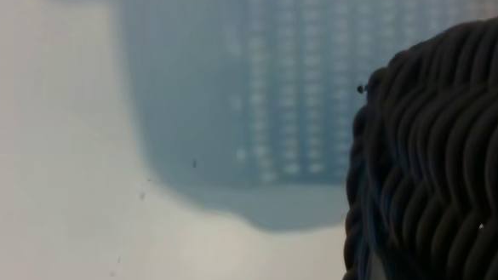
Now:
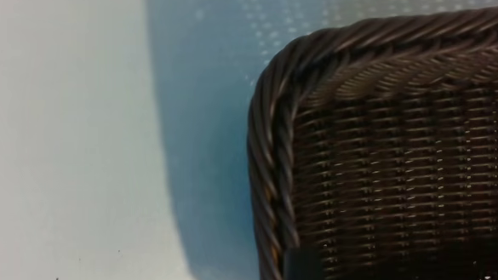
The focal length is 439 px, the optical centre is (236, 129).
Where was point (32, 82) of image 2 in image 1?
out of view
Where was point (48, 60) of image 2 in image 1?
out of view
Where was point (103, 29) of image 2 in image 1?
out of view
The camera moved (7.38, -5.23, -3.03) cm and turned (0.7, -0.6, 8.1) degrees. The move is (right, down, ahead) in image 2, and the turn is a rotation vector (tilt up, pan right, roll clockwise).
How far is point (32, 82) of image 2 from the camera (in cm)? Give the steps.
Match in image 1: out of view, so can't triangulate
Depth ≈ 19.3 cm
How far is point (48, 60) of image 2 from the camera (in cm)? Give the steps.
Match in image 1: out of view, so can't triangulate
Depth ≈ 19.2 cm
